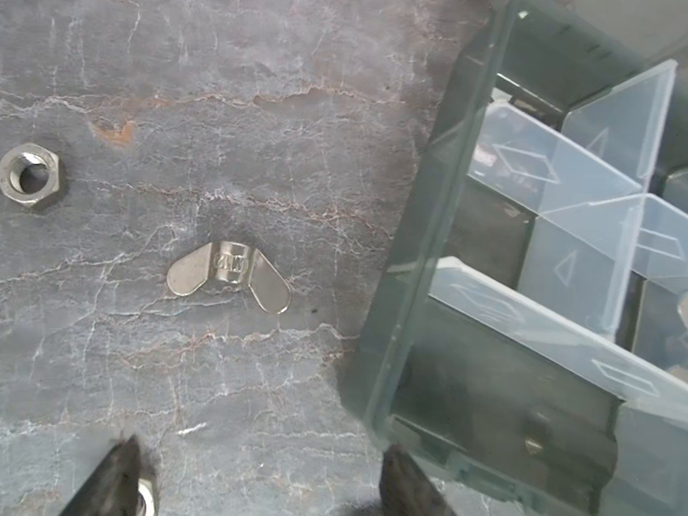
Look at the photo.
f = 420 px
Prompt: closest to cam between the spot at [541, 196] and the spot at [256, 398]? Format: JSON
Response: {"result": "spot at [256, 398]"}

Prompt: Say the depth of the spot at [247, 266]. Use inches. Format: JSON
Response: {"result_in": 7.0}

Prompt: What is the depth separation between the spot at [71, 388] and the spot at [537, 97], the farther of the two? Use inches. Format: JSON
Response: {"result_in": 3.7}

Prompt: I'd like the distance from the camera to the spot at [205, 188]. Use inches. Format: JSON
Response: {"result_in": 7.4}

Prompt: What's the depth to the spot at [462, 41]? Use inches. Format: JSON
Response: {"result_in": 9.8}

